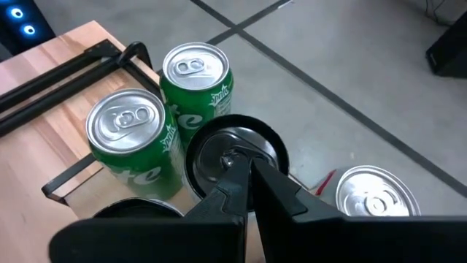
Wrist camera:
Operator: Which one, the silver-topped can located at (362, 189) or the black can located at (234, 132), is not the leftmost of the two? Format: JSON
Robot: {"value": "the silver-topped can"}
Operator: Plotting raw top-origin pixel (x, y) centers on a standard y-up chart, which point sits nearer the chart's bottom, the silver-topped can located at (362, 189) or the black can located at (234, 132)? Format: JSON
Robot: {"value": "the black can"}
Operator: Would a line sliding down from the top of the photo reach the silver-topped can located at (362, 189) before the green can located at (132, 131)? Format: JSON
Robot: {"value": "no"}
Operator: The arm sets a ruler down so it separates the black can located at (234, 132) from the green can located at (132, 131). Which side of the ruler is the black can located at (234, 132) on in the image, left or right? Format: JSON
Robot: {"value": "right"}
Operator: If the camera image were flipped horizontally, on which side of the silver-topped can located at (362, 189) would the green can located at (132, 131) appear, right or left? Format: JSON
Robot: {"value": "right"}
